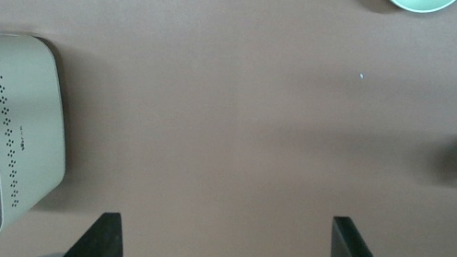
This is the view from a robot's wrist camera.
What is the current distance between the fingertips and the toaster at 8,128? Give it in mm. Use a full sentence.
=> The separation between the fingertips and the toaster at 8,128 measures 385 mm.
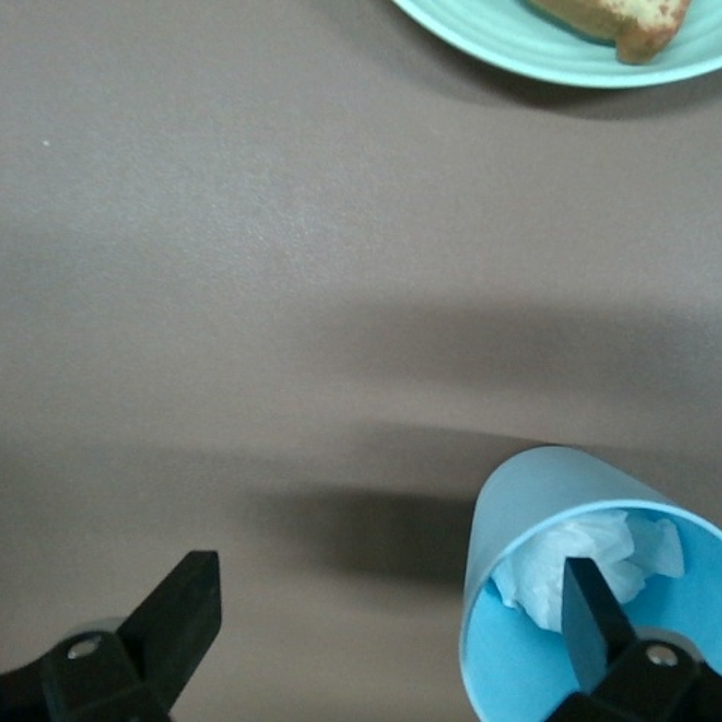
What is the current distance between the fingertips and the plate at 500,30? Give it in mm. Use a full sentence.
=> The separation between the fingertips and the plate at 500,30 measures 175 mm.
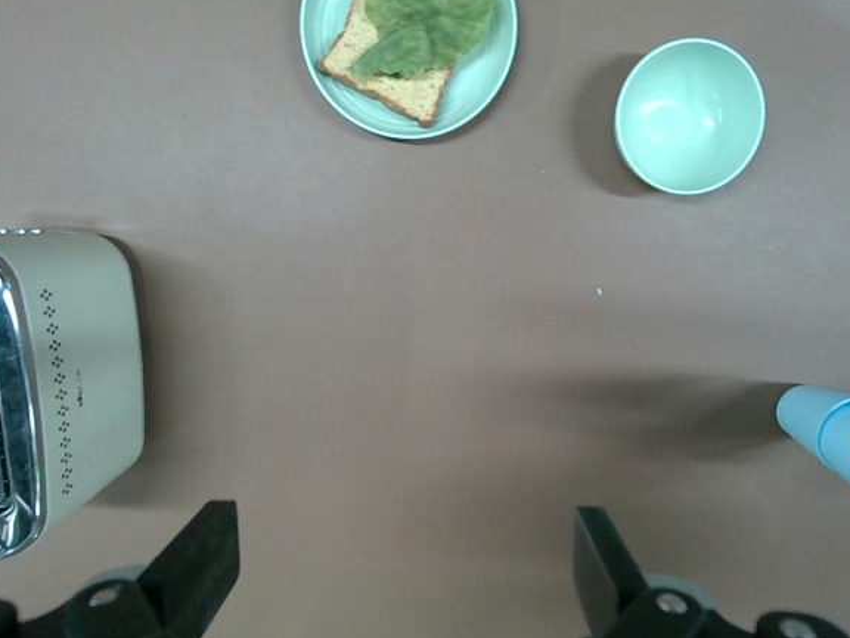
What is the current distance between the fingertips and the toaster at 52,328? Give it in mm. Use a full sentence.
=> The separation between the fingertips and the toaster at 52,328 measures 408 mm.
